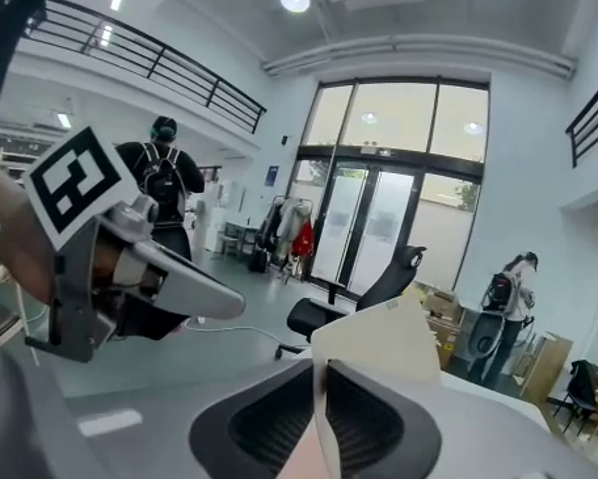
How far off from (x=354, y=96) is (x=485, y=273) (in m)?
3.85

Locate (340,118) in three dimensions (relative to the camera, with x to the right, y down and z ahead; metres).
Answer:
(0.752, -2.377, 3.554)

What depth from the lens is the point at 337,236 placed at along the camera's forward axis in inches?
132.73

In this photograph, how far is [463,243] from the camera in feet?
7.22

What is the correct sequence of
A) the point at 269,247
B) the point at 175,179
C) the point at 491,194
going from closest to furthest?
1. the point at 175,179
2. the point at 491,194
3. the point at 269,247

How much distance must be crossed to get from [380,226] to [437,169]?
4.048 ft

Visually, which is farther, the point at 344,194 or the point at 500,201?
the point at 344,194

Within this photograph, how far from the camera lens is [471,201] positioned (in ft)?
7.18

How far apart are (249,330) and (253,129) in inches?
169.34

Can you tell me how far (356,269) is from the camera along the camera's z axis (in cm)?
314.6

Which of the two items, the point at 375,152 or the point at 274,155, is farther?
the point at 274,155

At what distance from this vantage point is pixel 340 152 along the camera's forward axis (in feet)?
11.27

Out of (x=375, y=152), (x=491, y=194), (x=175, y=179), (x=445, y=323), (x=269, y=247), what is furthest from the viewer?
(x=269, y=247)

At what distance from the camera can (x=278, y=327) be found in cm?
181.3

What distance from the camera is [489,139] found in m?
1.94

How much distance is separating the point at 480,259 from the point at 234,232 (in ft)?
14.13

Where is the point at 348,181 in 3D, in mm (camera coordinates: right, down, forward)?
(845, -1025, 3362)

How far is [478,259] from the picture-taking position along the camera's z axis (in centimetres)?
194.5

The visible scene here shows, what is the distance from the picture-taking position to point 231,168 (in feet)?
15.94

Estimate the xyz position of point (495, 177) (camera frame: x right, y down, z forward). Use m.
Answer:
(2.568, -0.919, 1.877)

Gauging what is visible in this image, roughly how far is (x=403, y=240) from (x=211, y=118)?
4.00 metres

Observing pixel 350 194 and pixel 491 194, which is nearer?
pixel 491 194

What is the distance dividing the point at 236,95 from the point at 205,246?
10.884 ft
